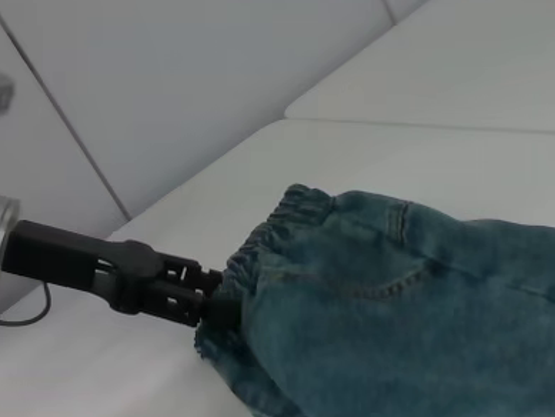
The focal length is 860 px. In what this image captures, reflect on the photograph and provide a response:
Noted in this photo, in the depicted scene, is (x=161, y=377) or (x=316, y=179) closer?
(x=161, y=377)

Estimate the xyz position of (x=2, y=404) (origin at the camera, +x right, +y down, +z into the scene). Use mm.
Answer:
(-206, 147, 650)

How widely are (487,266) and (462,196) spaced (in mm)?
115

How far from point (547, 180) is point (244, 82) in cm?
43.0

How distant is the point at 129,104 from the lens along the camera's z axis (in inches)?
33.34

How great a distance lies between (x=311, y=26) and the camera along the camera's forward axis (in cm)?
93.2

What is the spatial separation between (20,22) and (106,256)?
35.8cm

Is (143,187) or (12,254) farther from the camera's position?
(143,187)

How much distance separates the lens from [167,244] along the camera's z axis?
764 millimetres

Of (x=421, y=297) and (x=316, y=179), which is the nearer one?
(x=421, y=297)

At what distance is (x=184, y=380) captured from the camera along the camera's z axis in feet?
1.804

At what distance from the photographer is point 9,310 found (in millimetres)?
819

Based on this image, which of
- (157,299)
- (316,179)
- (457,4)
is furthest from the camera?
(457,4)

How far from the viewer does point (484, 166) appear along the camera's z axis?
0.601 meters

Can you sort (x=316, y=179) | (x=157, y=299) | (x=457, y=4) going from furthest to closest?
(x=457, y=4)
(x=316, y=179)
(x=157, y=299)

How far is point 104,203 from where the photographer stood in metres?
0.861

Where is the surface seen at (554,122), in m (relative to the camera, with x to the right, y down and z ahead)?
(0.190, -0.060, 0.606)

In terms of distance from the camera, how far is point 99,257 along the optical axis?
19.94 inches

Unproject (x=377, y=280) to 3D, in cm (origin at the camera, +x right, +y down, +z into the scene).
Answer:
(5.7, 4.1, 50.3)

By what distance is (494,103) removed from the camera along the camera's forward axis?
0.682m

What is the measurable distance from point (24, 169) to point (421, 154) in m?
0.378

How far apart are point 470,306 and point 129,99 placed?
1.593 ft

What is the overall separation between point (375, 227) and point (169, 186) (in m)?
0.399
